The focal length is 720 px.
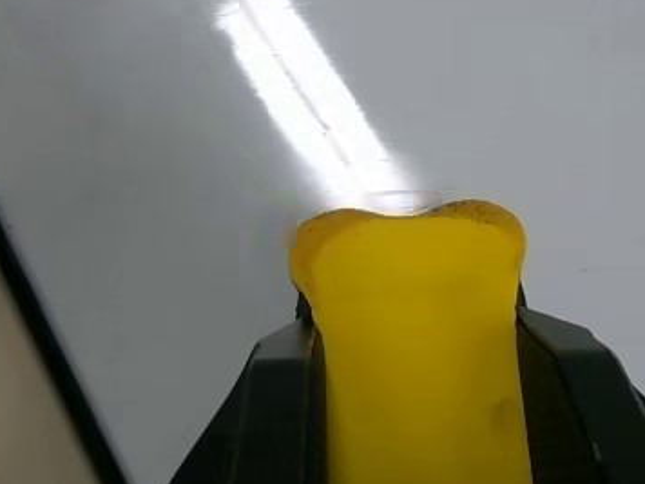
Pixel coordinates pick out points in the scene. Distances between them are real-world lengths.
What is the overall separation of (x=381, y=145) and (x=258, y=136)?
0.022m

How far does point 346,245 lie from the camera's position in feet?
0.314

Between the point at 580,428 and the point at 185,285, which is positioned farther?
the point at 185,285

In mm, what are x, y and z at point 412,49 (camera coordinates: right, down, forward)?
(16, -35, 132)

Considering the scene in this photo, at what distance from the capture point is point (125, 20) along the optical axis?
0.132 meters

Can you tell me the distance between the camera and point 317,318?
0.092 m

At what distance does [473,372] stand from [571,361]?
0.044 ft

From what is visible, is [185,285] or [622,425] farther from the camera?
[185,285]

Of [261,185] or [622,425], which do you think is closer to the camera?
[622,425]

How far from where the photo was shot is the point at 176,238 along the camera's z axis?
0.121 meters

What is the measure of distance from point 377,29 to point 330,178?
0.098ft

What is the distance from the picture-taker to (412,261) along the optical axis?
0.095 meters

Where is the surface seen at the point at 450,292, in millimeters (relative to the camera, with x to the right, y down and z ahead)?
(17, 7, 92)

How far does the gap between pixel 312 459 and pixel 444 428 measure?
0.066 feet

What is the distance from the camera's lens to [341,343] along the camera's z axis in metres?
0.090

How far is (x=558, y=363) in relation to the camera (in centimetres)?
7.7

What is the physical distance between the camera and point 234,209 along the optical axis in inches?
4.85

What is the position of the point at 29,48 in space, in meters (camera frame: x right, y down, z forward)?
(-0.052, -0.034, 0.130)

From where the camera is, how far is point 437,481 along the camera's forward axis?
3.23 inches

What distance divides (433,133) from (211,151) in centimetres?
4.0
